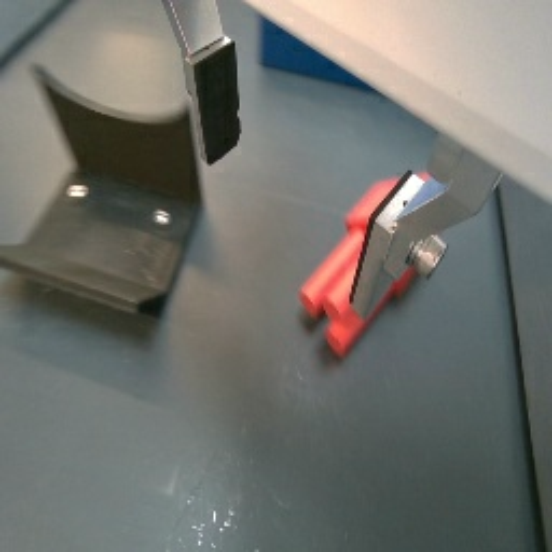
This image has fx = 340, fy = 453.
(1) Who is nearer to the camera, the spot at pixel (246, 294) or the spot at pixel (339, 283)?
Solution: The spot at pixel (339, 283), it seems.
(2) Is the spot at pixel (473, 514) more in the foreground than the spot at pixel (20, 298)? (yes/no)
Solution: yes
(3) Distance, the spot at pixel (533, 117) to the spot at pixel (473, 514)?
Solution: It comes to 19.6 cm.
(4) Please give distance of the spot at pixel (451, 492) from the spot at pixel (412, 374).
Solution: Just about 5.6 cm.
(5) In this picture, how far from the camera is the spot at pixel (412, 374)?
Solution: Its depth is about 22.7 cm.
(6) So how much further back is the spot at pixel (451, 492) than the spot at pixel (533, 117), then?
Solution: My estimate is 13.9 cm.
